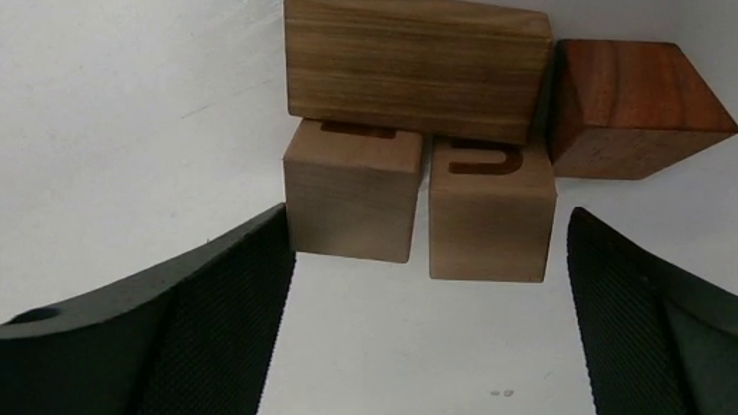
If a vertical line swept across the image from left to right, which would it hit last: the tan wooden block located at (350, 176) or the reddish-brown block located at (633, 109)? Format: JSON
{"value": "the reddish-brown block"}
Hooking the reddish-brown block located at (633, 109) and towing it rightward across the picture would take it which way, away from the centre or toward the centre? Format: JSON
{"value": "away from the centre"}
